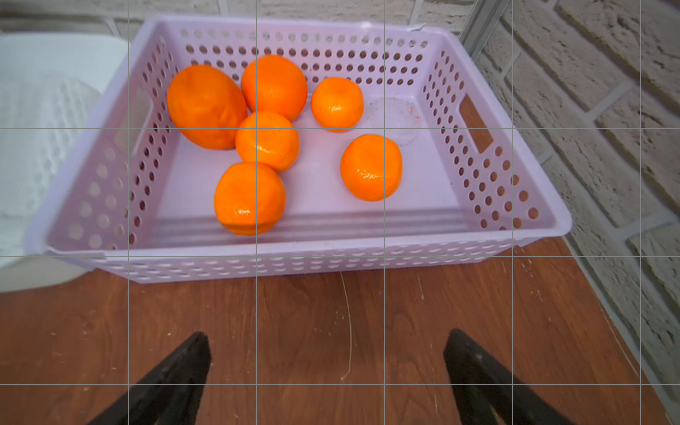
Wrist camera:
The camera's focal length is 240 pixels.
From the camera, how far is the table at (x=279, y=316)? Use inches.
around 7.6 in

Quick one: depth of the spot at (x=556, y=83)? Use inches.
around 11.7 in

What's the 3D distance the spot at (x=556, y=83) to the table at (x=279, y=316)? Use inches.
around 16.2 in

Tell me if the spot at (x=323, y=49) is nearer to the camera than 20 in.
yep

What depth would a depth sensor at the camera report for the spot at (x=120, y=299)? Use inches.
around 7.5 in

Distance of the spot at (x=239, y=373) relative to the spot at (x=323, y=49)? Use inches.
around 12.5 in

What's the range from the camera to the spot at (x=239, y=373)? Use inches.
around 6.9 in

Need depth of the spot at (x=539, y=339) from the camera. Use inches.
around 8.1 in

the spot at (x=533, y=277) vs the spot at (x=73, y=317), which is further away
the spot at (x=533, y=277)

